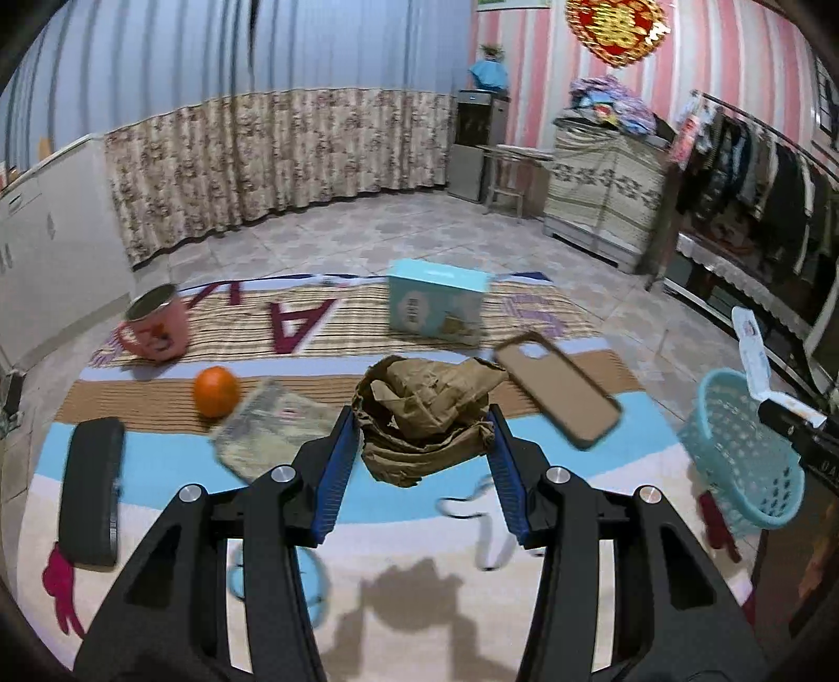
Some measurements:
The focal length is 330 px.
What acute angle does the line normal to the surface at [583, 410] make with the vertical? 1 deg
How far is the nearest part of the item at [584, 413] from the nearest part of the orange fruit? 26 cm
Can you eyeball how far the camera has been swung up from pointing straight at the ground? 51 deg
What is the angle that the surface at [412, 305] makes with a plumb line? 1 deg
